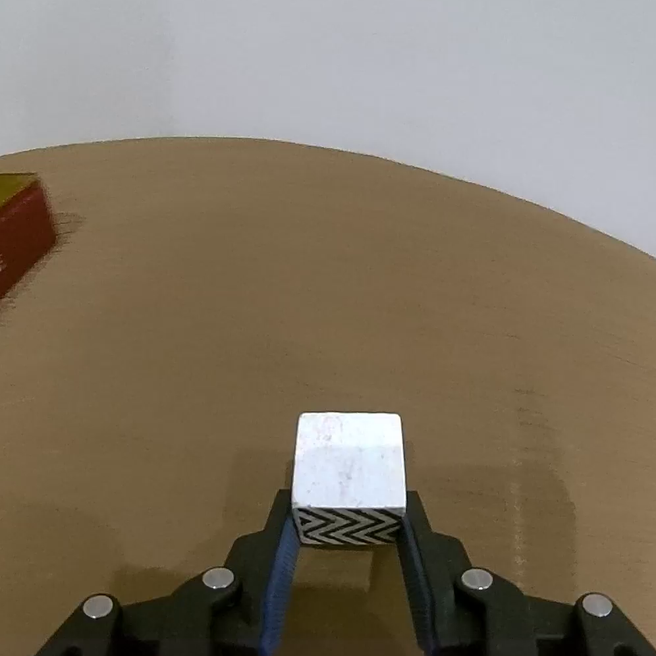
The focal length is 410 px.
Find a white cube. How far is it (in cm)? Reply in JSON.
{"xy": [347, 486], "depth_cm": 10.6}
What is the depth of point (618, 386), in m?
0.177
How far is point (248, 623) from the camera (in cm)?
6.8
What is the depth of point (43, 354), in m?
0.145
